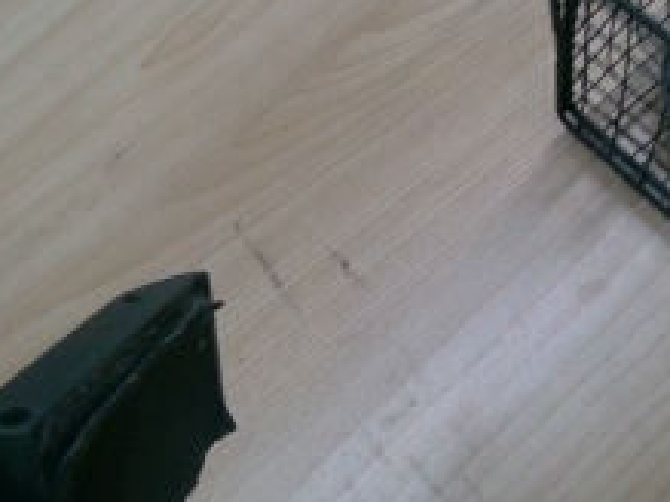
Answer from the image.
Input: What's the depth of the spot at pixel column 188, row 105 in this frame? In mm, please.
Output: 257 mm.
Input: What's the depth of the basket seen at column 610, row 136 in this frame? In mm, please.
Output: 199 mm.
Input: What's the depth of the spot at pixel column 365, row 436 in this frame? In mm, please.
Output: 199 mm.
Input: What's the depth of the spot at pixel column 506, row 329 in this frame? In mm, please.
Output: 195 mm.
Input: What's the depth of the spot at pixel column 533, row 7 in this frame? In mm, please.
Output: 224 mm.
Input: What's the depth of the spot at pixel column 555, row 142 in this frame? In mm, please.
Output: 207 mm.
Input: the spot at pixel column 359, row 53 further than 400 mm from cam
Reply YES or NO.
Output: NO.
